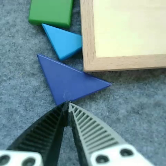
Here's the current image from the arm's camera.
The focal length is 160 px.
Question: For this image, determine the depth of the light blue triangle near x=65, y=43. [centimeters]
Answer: Approximately 12.7cm.

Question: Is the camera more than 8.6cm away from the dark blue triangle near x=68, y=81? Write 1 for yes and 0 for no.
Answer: 1

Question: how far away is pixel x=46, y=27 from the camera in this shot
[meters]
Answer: Approximately 0.128m.

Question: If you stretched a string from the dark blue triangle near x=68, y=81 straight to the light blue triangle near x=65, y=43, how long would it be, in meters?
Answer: Approximately 0.031m.

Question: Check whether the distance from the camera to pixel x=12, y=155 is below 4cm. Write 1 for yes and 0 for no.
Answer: 0

